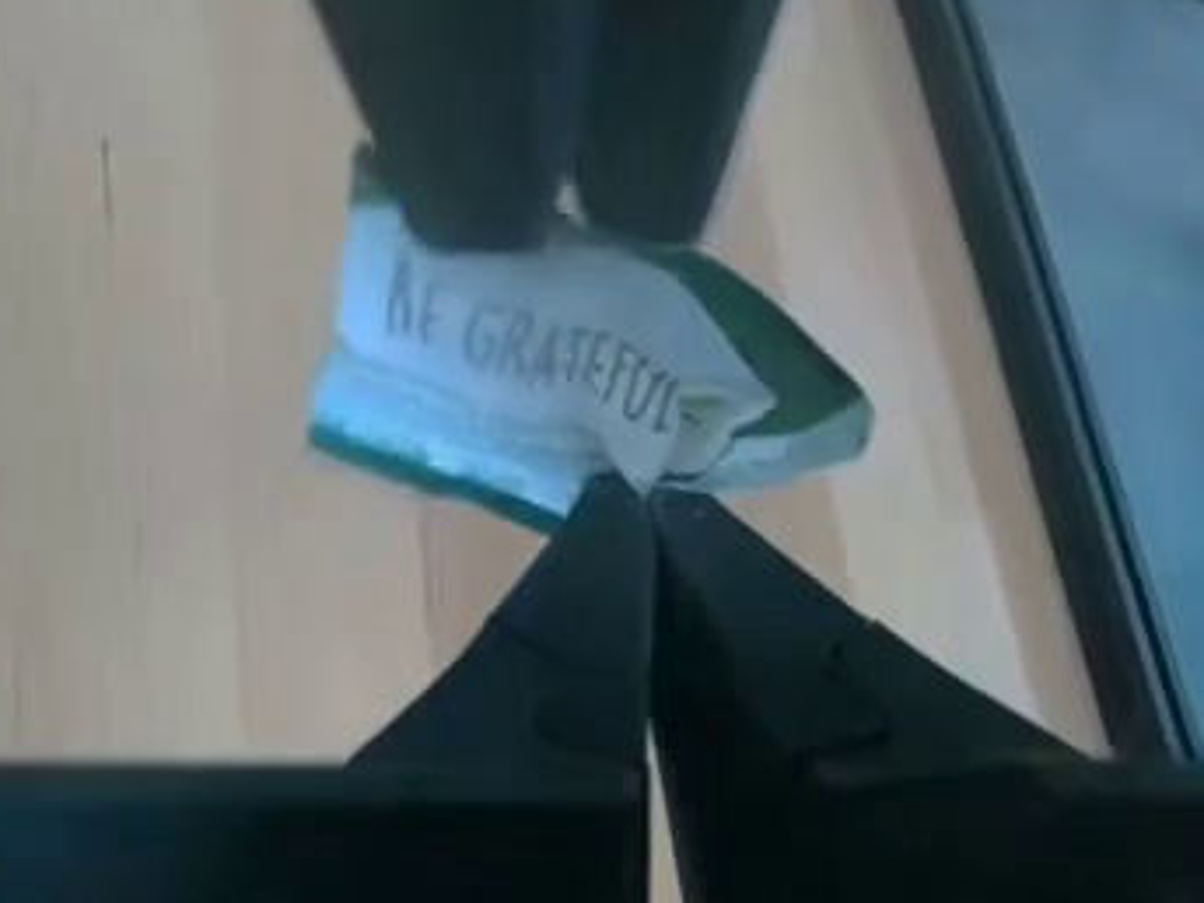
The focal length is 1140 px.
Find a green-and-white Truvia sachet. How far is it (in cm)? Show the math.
Position in the image: (586, 355)
Edge pixels: (336, 329), (864, 436)
Span in pixels = sqrt((864 - 336)^2 + (436 - 329)^2) = 539 px
True span ≈ 5.2 cm
Distance from the camera = focal length * true span / span in pixels = 1140 * 5.2 / 539 = 11.0 cm
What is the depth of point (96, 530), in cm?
24.7
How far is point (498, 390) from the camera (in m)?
0.11
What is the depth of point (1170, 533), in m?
1.97
